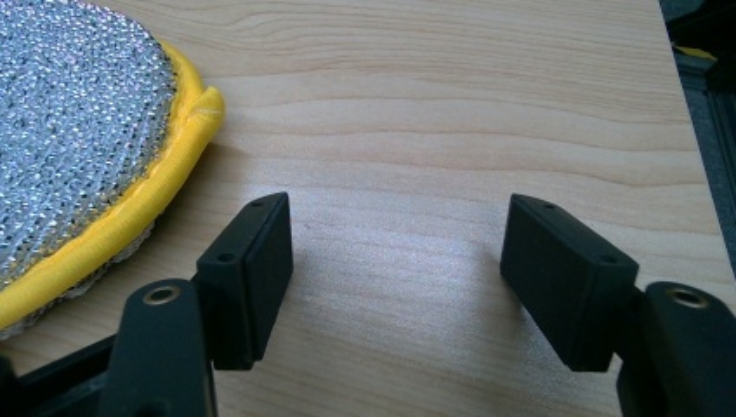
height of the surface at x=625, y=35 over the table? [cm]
0.0 centimeters

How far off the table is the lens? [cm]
10.7 centimeters

